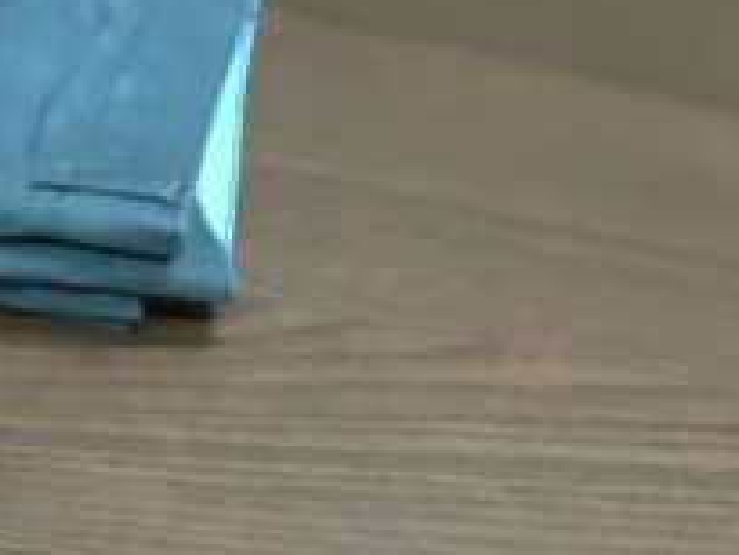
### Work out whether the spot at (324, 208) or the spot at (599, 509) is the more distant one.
The spot at (324, 208).

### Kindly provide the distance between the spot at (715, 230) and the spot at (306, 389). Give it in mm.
234 millimeters.

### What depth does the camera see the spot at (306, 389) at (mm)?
371 millimeters.

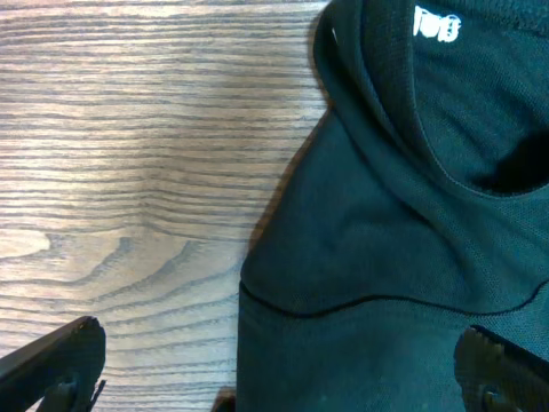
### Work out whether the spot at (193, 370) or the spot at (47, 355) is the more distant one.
The spot at (193, 370).

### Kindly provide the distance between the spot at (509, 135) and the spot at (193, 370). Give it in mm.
172 millimeters.

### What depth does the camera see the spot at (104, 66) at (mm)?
148 millimeters.

